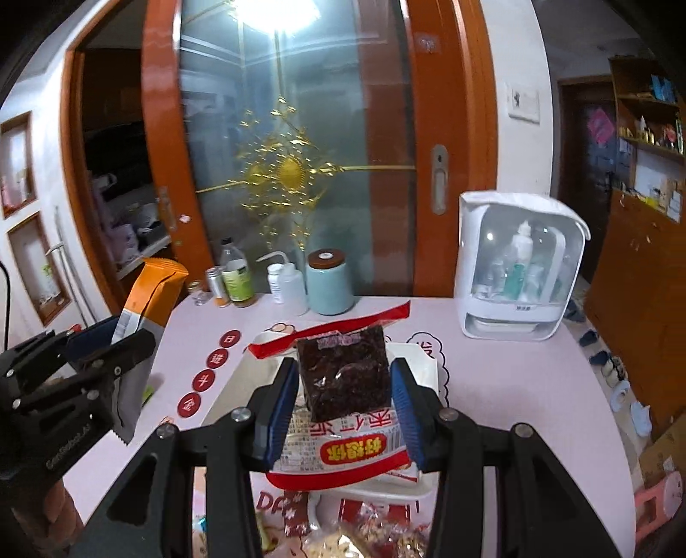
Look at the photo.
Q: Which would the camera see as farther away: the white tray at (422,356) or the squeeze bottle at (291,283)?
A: The squeeze bottle
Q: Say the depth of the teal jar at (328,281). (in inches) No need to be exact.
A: 23 inches
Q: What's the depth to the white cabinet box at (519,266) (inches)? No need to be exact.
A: 17 inches
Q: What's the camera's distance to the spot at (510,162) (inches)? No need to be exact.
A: 17 inches
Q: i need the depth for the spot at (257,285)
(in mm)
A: 760 millimetres
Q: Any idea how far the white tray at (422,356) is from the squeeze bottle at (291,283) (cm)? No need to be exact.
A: 34 centimetres
